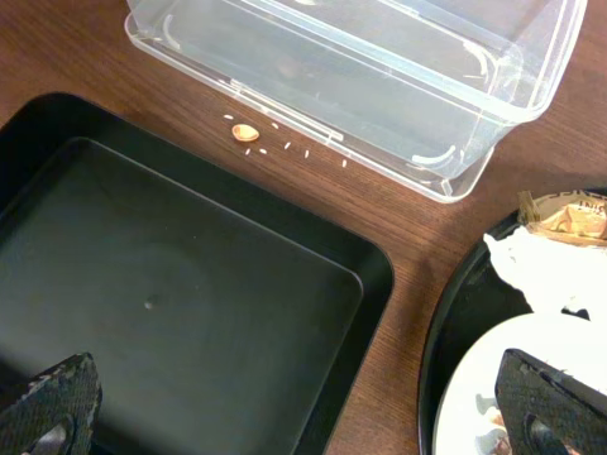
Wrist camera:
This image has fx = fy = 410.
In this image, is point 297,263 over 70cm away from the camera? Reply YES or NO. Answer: NO
